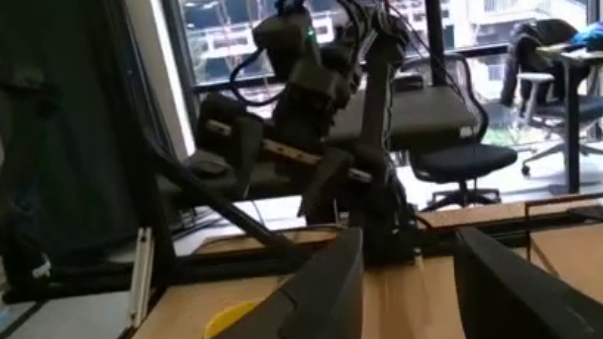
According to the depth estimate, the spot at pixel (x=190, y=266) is 85 cm from the camera.
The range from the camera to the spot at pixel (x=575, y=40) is 249 cm.
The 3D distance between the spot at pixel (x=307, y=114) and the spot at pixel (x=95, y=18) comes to 39 cm.
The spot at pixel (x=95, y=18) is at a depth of 70 cm.
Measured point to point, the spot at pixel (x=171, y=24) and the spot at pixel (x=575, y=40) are 274 cm apart.
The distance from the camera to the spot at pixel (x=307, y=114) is 48 cm.
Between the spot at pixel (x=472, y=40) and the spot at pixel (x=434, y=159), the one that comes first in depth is the spot at pixel (x=434, y=159).
